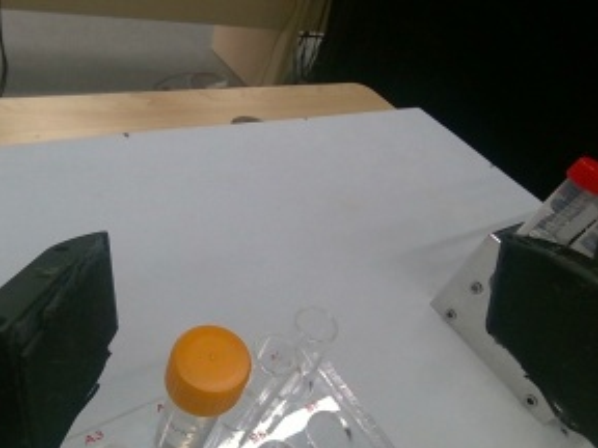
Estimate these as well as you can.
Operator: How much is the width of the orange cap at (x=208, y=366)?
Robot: 1.9 centimetres
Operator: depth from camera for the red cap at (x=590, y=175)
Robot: 24.1 centimetres
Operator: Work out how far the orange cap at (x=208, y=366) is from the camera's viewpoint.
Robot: 11.2 centimetres
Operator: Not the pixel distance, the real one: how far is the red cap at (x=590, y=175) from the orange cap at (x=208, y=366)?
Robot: 24.2 centimetres
